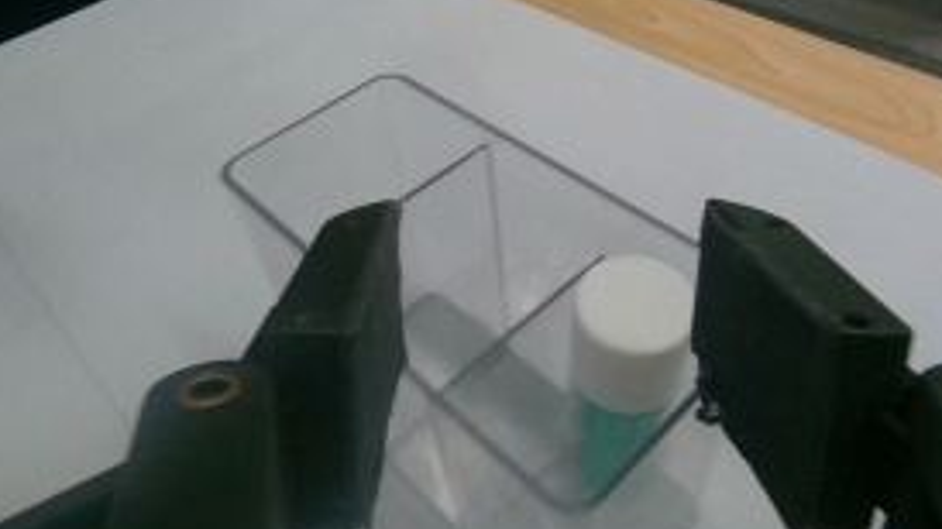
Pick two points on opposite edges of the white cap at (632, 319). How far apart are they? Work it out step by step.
Real size ≈ 3.3 cm
Endpoints: (625, 411), (637, 257)
Apparent size = √((637 - 625)² + (411 - 257)²) = 154 px
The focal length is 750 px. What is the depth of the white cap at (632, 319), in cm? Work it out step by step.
Distance from the camera = focal length · real size / apparent size = 750 · 3.3 / 154 = 16.1 cm
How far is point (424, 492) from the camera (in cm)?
23.5
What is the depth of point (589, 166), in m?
0.34
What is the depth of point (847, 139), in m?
0.34
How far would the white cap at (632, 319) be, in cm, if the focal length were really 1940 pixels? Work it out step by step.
Distance from the camera = focal length · real size / apparent size = 1940 · 3.3 / 154 = 41.6 cm
